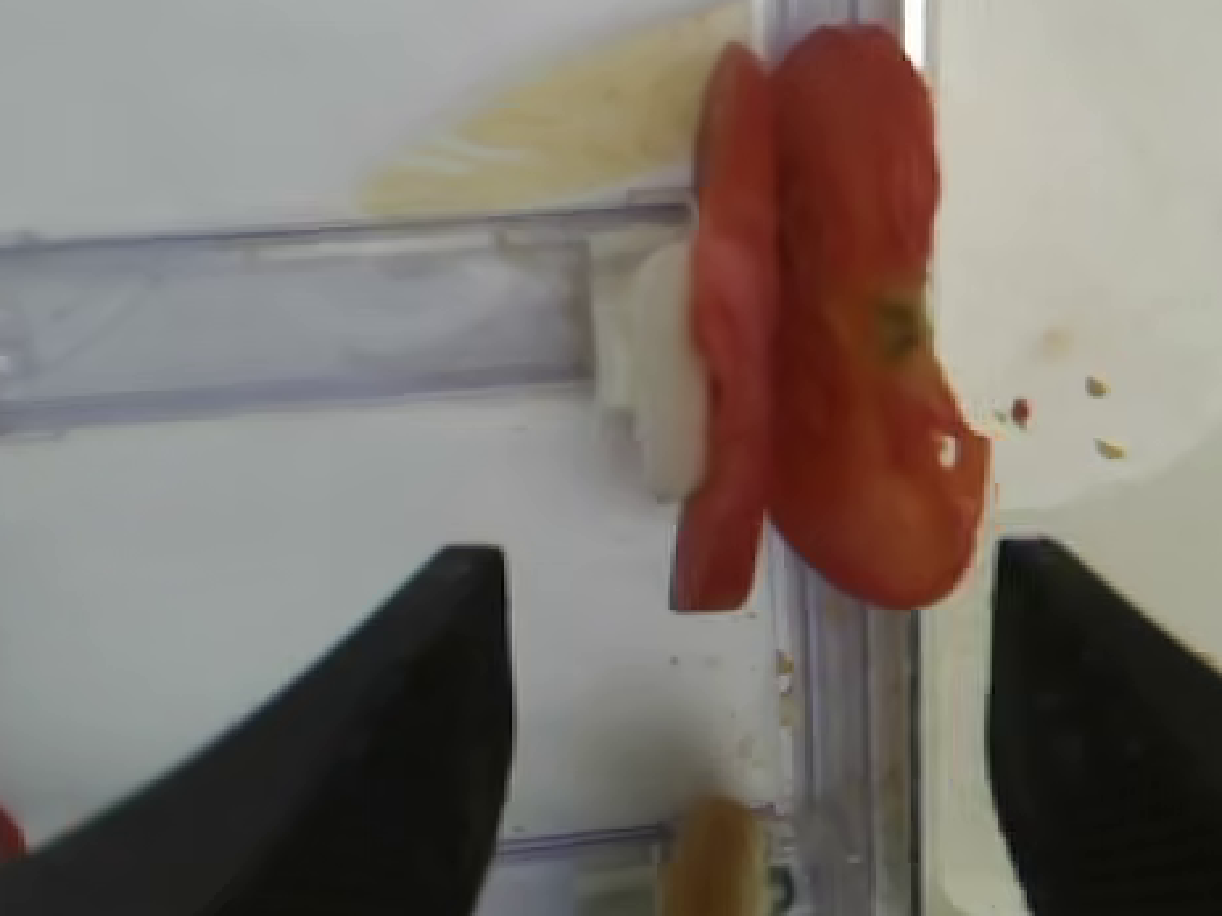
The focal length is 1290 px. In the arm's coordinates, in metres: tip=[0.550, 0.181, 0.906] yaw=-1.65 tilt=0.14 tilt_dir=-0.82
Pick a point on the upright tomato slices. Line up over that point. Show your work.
Upright tomato slices: at (827, 397)
Where the gripper would land: (698, 393)
Gap right in the picture ≈ 0.020 m
Gap up in the picture ≈ -0.002 m
Picture right, in the arm's axes = (cos(yaw), sin(yaw)) = (cos(-1.65), sin(-1.65)) = (-0.079, -0.997)
Picture up, in the arm's axes = (-sin(yaw), cos(yaw)) = (0.997, -0.079)
Move = gap right * picture right + gap up * picture up = 0.020 * (-0.079, -0.997) + (-0.002) * (0.997, -0.079) = (-0.004, -0.020) m
New position = tip + move = (0.550, 0.181) + (-0.004, -0.020) = (0.546, 0.161) m
Distance to move = sqrt((-0.004)^2 + (-0.020)^2) = 0.02040 m
Lined up before moving (within 0.02 m)? 0.02040 >= 0.02, so no
